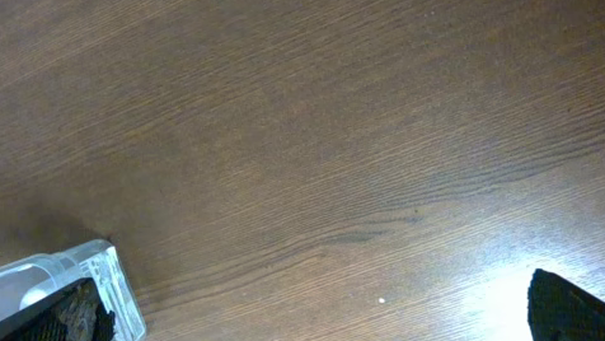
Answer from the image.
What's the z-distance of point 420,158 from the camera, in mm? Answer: It's about 379 mm away.
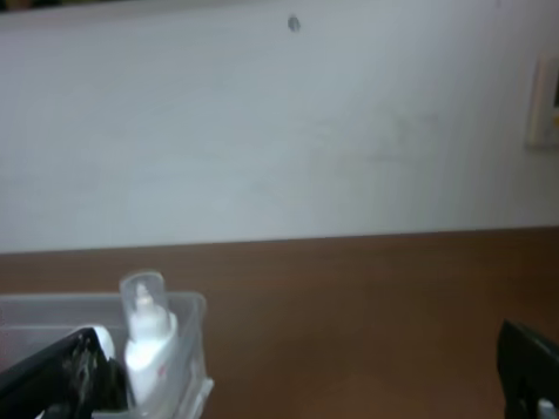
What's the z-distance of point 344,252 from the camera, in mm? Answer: It's about 593 mm away.
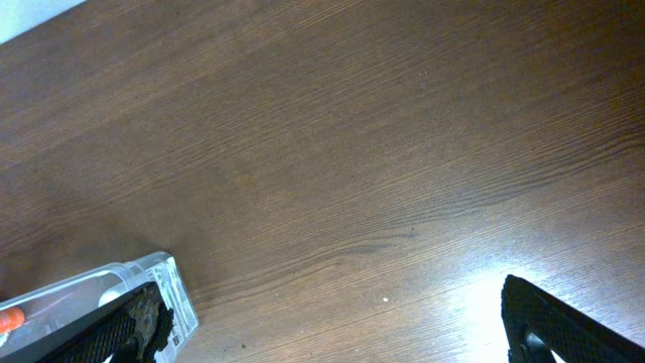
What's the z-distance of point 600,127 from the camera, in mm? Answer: It's about 357 mm away.
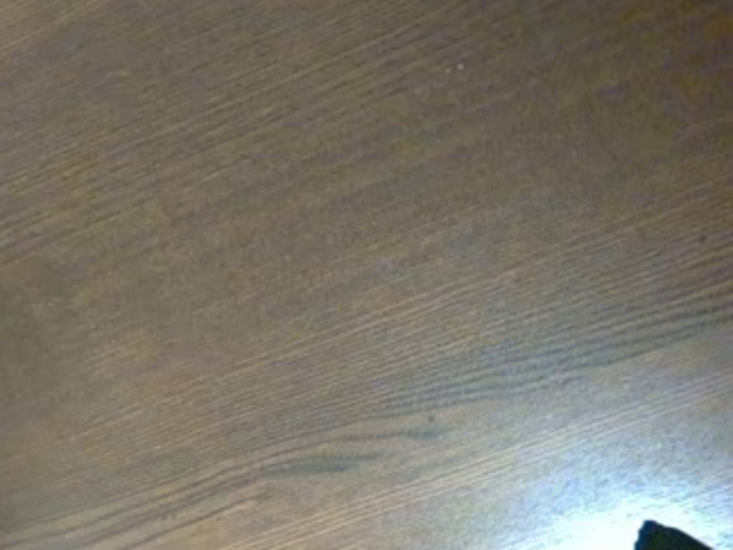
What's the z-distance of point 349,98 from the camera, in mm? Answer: It's about 387 mm away.
